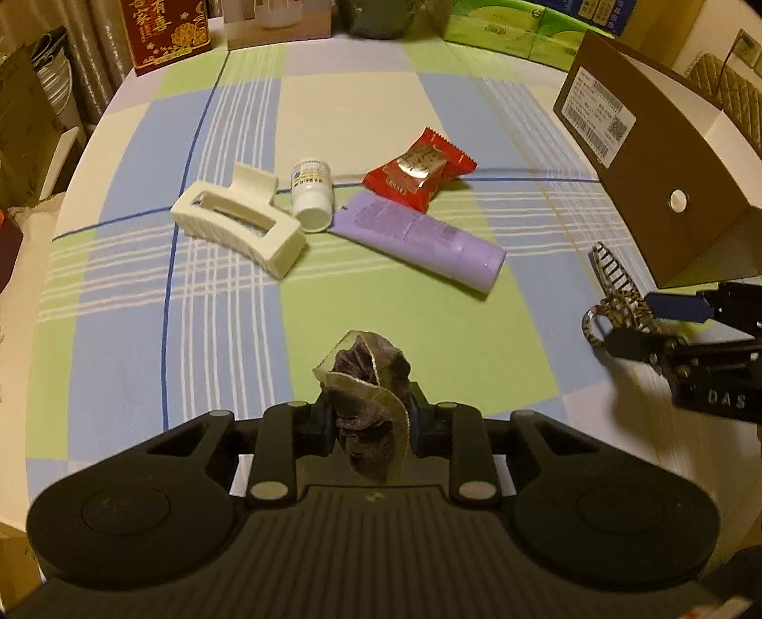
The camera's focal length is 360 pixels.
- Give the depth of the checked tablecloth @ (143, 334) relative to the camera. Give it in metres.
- 0.175 m
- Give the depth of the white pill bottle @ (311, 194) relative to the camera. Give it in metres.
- 0.203 m
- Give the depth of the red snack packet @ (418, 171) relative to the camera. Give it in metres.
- 0.223 m
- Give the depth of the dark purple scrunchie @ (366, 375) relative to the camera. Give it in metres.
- 0.126 m
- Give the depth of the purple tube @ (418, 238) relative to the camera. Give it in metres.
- 0.198 m
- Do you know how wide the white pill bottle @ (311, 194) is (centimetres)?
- 2.6 cm
